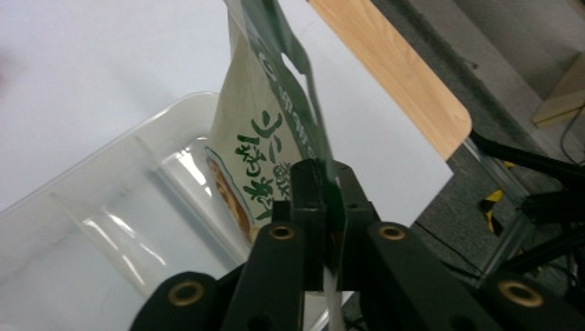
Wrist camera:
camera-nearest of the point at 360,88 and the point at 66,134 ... point at 66,134
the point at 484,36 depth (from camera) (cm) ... 126.0
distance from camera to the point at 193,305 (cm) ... 5.2
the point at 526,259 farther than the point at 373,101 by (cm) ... 66.5
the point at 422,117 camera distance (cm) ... 32.6
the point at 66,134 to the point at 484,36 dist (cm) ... 152.6
